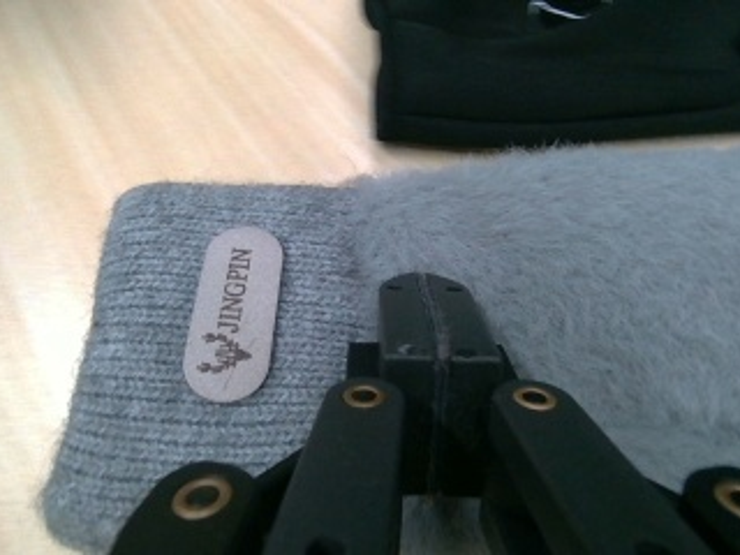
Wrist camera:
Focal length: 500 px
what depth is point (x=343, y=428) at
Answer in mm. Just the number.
65
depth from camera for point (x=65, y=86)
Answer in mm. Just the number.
171
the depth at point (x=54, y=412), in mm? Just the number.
125
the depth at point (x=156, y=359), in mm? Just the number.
111
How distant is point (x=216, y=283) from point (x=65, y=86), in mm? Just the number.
109
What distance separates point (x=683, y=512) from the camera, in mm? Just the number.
56
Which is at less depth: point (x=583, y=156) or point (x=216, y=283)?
point (x=216, y=283)
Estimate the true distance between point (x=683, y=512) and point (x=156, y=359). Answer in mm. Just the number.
100
